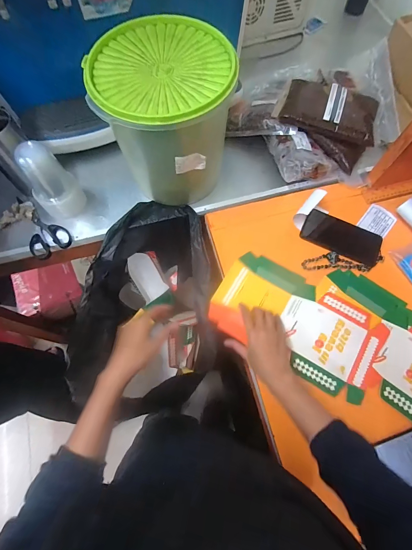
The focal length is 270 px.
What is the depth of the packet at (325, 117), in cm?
62.9
